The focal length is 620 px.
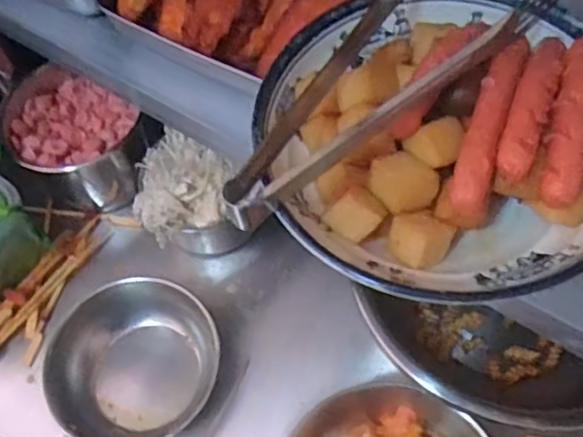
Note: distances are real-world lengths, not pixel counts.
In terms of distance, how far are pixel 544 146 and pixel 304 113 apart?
12.5 cm

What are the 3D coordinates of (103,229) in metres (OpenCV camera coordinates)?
(-0.211, 0.013, 0.691)

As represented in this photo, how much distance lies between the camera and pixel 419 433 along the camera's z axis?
1.739 ft

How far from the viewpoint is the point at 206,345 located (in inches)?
23.70

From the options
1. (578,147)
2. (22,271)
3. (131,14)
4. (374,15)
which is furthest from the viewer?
(22,271)

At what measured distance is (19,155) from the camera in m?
0.634

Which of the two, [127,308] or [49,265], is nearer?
[127,308]

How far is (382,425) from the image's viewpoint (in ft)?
1.755

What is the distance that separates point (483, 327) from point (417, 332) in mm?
66

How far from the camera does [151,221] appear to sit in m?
0.603

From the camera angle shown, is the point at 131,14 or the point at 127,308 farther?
the point at 127,308

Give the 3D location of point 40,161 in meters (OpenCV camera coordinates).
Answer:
(-0.260, -0.059, 0.641)

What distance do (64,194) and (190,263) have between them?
179mm

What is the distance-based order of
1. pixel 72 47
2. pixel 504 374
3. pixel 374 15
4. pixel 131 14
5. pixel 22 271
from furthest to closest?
pixel 22 271 → pixel 504 374 → pixel 72 47 → pixel 131 14 → pixel 374 15

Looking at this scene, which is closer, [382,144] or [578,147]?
[578,147]

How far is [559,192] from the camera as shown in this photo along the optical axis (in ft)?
1.023

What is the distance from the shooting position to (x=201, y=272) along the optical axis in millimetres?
656

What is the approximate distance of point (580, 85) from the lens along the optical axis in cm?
33.3

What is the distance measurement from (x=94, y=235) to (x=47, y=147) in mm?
107

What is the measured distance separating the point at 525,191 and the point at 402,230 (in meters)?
0.067

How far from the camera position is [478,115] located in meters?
0.337

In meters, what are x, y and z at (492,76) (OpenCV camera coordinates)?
(0.110, -0.078, 0.347)

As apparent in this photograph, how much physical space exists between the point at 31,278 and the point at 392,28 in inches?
18.38
